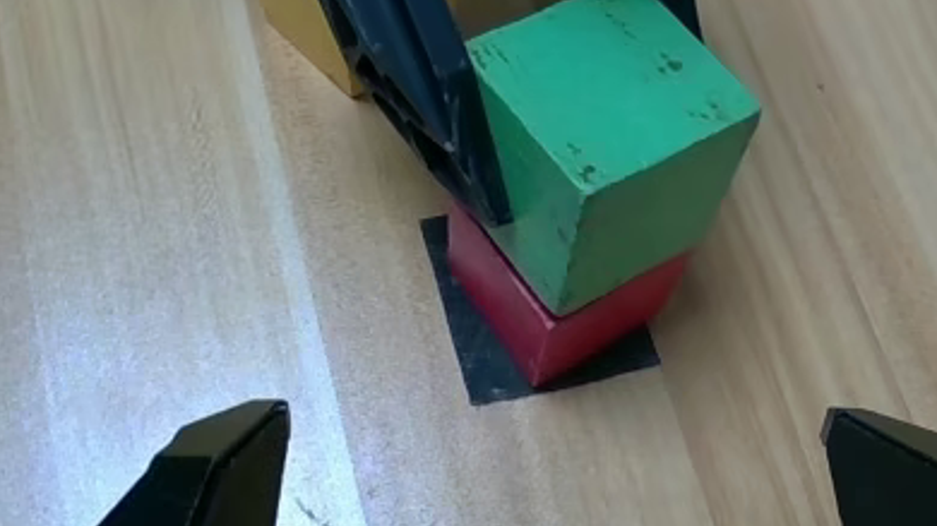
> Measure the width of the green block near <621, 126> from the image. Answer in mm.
45
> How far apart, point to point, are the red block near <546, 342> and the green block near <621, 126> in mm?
55
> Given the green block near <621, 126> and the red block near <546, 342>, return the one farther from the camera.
red block
